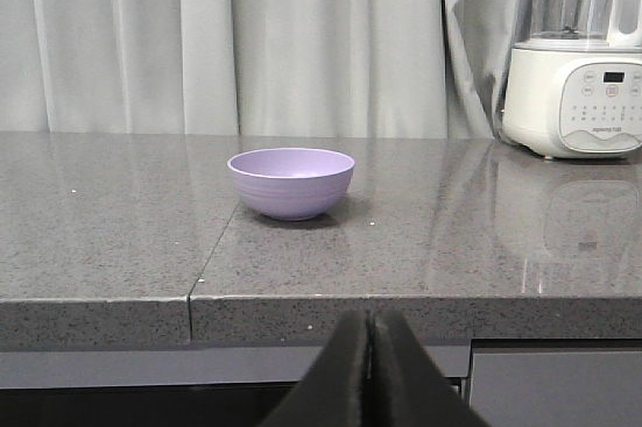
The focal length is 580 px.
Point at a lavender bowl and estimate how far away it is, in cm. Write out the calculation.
Pixel: (286, 183)
Edge pixels: (234, 184), (348, 184)
Size in the image = 348 - 234 = 114 px
Physical size ≈ 11.6 cm
Depth = focal length × physical size / size in the image = 580 × 11.6 / 114 = 59.0 cm
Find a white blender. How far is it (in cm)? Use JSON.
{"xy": [580, 93], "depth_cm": 85.6}
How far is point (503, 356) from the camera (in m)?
0.499
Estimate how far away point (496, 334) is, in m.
0.476
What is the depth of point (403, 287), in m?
0.471
